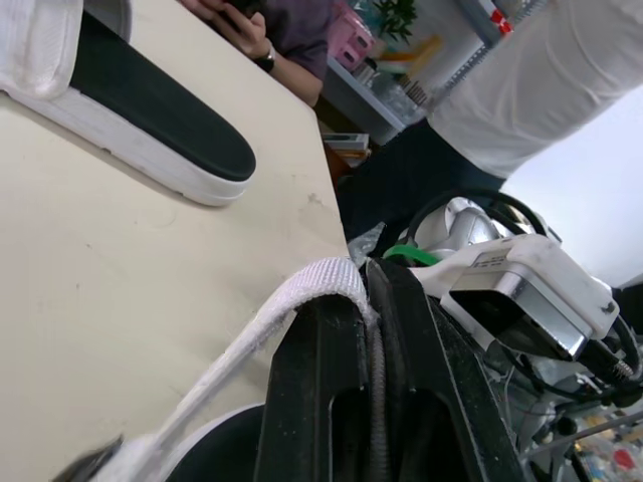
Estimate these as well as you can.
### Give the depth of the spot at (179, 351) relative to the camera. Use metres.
0.17 m

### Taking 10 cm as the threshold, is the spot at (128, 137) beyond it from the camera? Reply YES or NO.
YES

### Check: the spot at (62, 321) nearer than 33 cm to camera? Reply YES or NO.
YES

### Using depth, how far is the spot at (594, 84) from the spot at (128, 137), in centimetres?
87 cm

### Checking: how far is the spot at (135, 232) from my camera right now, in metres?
0.20 m

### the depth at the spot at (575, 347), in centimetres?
12 cm

